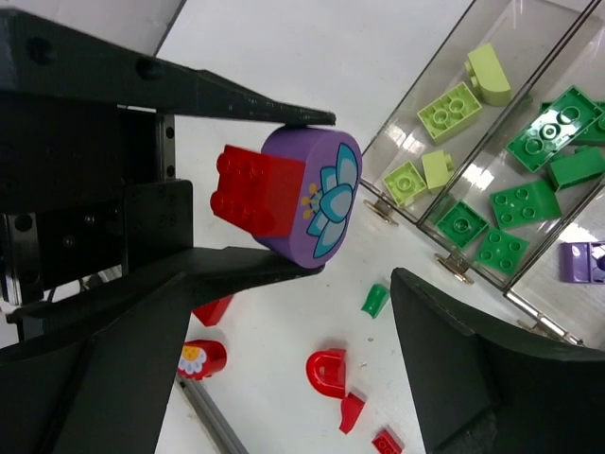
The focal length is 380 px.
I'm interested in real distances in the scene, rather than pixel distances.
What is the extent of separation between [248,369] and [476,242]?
292 mm

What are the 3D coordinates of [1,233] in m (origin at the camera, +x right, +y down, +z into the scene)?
(-0.105, 0.001, 0.128)

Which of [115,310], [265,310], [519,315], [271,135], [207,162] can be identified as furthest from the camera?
[207,162]

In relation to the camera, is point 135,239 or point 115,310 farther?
point 135,239

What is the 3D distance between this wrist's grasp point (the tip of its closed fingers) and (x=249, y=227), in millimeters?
26

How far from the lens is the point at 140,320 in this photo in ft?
0.34

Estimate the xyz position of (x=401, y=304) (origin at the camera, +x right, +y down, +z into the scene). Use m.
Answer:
(0.035, 0.027, 0.134)

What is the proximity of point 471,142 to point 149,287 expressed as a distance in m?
0.32

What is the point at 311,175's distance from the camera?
0.510ft

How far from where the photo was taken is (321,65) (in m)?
0.43

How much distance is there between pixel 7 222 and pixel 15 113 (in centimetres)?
3.7

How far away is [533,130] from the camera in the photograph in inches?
11.79

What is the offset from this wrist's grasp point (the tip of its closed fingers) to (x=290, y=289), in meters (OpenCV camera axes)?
(-0.010, 0.049, 0.276)

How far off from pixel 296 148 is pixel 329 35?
337 millimetres

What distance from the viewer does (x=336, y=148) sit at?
0.16 m

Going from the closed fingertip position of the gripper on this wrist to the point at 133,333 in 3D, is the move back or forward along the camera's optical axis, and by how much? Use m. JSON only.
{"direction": "back", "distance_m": 0.050}

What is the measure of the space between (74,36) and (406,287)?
133mm

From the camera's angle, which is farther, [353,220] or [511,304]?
[353,220]

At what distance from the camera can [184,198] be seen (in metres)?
0.20

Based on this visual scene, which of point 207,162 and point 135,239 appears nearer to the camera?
point 135,239

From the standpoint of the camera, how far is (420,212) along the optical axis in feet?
1.18

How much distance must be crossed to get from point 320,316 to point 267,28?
0.37m

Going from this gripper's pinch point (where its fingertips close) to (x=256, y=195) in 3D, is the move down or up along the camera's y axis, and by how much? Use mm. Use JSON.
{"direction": "up", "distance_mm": 33}

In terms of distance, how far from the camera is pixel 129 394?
0.10 m

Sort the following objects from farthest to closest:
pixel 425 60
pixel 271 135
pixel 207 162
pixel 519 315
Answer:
pixel 207 162 > pixel 425 60 > pixel 519 315 > pixel 271 135

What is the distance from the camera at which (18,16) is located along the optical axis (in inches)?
4.05

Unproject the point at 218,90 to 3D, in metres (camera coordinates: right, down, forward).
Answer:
(-0.033, -0.054, 0.145)
